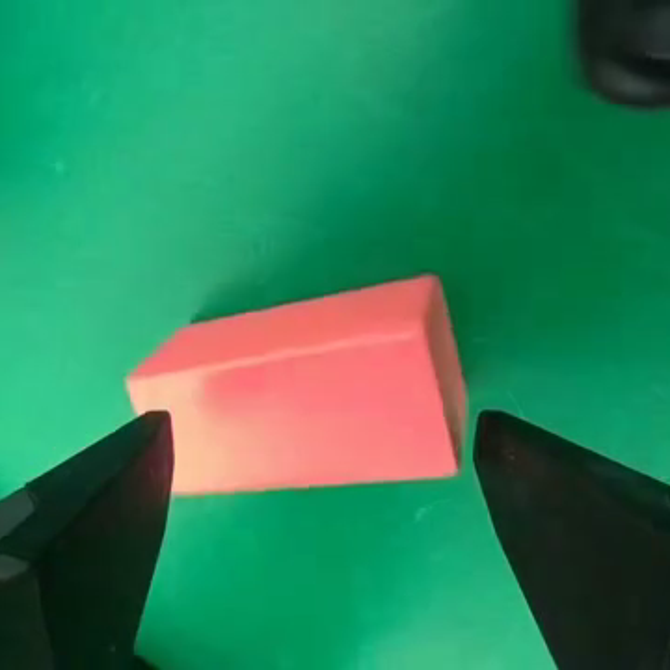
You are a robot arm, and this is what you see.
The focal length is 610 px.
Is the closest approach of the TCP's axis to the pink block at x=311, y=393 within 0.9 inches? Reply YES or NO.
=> YES
